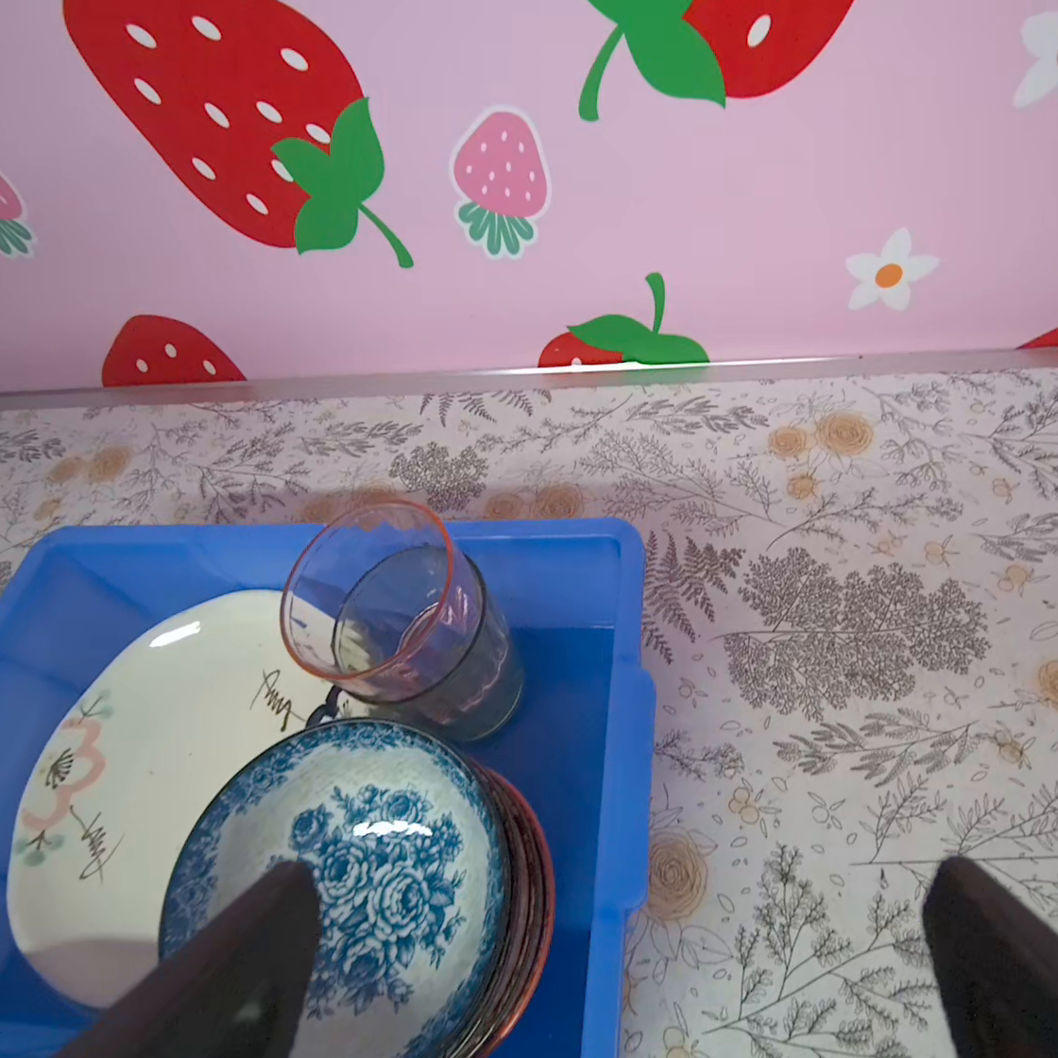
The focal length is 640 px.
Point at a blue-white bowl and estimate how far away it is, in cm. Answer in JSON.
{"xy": [359, 797], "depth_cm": 27.4}
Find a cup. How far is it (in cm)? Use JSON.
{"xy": [359, 569], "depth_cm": 33.1}
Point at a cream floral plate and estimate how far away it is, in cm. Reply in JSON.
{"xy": [201, 691], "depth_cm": 38.0}
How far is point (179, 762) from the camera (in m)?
0.361
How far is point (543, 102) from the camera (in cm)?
40.1
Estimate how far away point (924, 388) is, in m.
0.479
